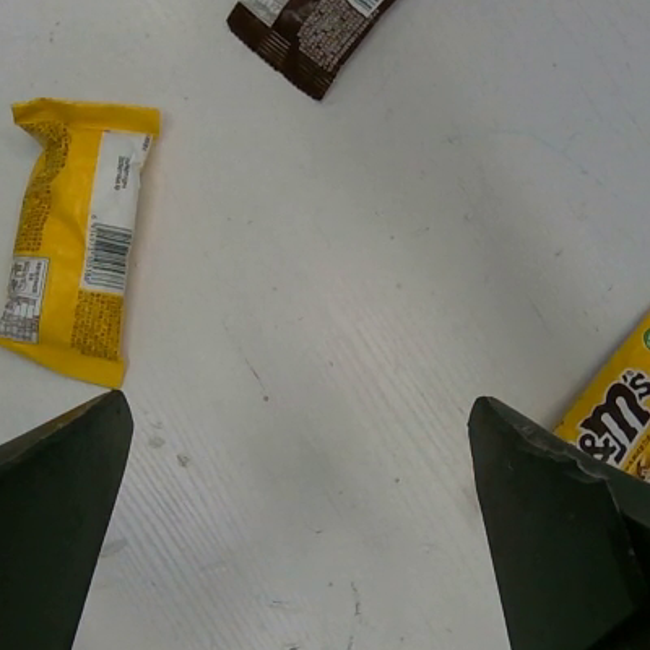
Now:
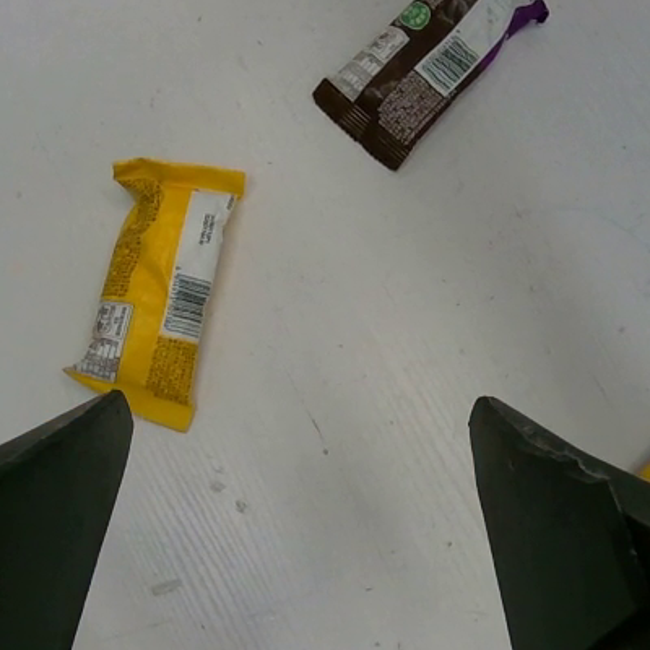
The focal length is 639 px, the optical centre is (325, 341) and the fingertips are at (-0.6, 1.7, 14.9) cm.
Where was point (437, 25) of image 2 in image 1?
out of view
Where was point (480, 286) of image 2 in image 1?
[414, 217]
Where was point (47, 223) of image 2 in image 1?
out of view
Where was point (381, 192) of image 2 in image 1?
[306, 124]
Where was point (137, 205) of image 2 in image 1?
[44, 151]
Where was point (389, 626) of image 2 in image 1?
[341, 566]
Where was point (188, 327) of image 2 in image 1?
[110, 279]
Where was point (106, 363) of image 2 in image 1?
[25, 323]
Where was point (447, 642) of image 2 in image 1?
[400, 576]
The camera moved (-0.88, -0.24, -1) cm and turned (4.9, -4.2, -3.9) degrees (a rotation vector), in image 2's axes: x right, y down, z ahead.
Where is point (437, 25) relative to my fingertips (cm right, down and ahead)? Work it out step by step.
Same point in image 1: out of view, so can't triangulate
Depth ≈ 33.0 cm
Right of the camera ≈ 5.9 cm
Down from the camera ≈ -16.5 cm
Offset = (right, down, depth) − fingertips = (5.9, -16.5, 33.0) − (-0.6, 1.7, 14.9) = (6.5, -18.2, 18.1) cm
Between the fingers? no
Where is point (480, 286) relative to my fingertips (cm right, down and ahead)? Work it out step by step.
Same point in image 1: (414, 217)
Lens distortion: small
Without the rotation = (414, 217) rotated by (-4.9, 4.2, 3.9) degrees = (467, 280)
Shift in x = 467 − 480 = -13 px
Pixels from centre = 467 − 325 = 142 px
Depth = (focal length × move right − pixels from centre × move ahead) ÷ shift = (639 × (-0.88) − 142 × (-1)) ÷ (-13) = (-562.32 − (-142)) ÷ (-13) = -420.32 ÷ (-13) = 32.3 cm
Right of the camera = (x − centre x) × depth ÷ focal length = (480 − 325) × 32.3 ÷ 639 = 7.8 cm
Down from the camera = (y − centre y) × depth ÷ focal length = (286 − 341) × 32.3 ÷ 639 = -2.8 cm
Offset = (right, down, depth) − fingertips = (7.8, -2.8, 32.3) − (-0.6, 1.7, 14.9) = (8.4, -4.5, 17.4) cm
Between the fingers? no
